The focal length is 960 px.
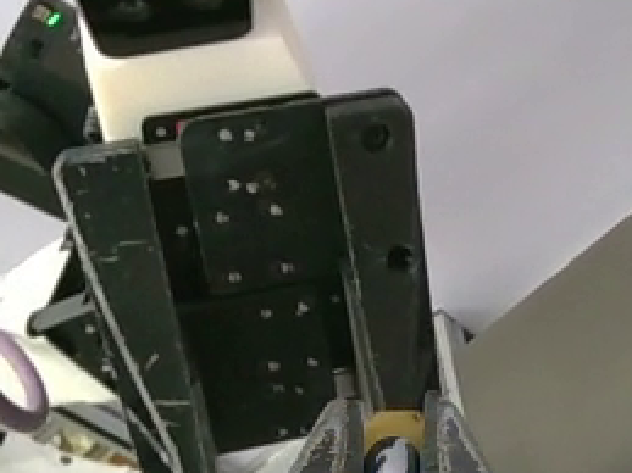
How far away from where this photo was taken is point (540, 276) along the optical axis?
0.848 meters

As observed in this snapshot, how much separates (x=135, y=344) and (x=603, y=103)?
59.3 cm

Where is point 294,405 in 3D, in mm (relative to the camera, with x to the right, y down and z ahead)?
(-6, 49, 274)

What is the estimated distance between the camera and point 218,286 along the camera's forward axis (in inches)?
10.25

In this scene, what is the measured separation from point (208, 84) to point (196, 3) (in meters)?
0.021

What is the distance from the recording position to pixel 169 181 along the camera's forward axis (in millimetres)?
252

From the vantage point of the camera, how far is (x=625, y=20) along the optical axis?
2.318 feet

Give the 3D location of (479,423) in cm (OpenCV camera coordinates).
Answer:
(13.1, 14.9, 74.7)

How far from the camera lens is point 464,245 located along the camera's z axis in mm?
827

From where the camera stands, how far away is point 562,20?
70.7cm

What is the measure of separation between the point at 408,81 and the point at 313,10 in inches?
3.57

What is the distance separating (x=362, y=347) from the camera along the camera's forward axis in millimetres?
240

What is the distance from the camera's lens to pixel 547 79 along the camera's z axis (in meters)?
0.734

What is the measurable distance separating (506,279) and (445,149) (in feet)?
0.489

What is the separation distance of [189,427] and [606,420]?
0.479m

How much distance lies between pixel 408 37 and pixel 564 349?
0.264m

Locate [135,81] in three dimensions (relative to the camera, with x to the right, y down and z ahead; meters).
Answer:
(-0.045, -0.039, 0.253)

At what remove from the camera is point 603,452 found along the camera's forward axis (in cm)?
62.7
